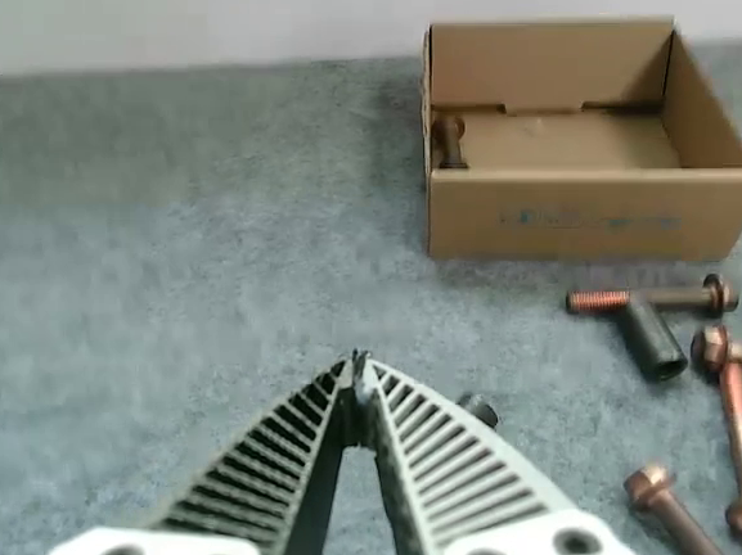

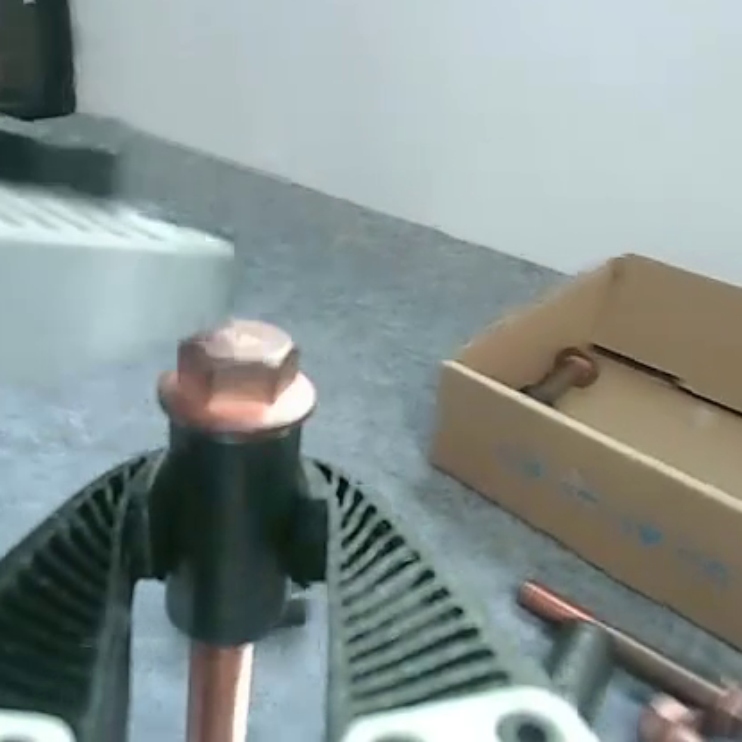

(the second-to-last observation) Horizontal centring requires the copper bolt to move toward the left.
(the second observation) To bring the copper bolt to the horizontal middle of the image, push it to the right.
